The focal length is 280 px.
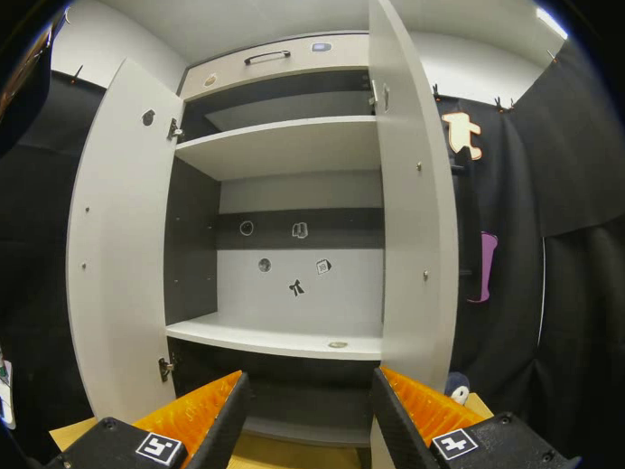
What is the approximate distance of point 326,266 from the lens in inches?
28.37

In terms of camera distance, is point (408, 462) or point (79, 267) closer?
point (408, 462)

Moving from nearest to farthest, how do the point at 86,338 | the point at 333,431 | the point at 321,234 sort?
the point at 86,338 → the point at 333,431 → the point at 321,234

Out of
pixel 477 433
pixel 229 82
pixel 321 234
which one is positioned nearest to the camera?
pixel 477 433

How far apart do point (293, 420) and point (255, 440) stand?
156mm

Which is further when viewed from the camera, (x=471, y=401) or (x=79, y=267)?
(x=471, y=401)

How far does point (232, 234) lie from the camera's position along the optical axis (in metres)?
0.797

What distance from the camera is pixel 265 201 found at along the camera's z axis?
2.581ft

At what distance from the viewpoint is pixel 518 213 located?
2.592ft

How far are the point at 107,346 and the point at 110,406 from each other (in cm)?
12.9

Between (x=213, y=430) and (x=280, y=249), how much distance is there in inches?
27.04

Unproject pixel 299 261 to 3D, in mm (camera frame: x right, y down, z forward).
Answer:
(-35, 83, 740)

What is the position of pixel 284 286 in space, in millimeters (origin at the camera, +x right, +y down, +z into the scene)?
(-76, 162, 742)

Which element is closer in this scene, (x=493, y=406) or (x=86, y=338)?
(x=86, y=338)

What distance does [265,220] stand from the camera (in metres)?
0.779

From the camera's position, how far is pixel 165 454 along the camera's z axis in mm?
45

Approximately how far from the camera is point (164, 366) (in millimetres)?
465

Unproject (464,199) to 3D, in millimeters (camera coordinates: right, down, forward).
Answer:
(515, -160, 816)

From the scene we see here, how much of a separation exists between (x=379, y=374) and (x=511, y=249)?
0.957 m

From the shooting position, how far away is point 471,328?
0.786 meters

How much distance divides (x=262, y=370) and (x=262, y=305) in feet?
0.711

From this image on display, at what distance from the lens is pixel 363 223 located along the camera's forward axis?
2.329 feet

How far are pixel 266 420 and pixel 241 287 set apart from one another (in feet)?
1.447
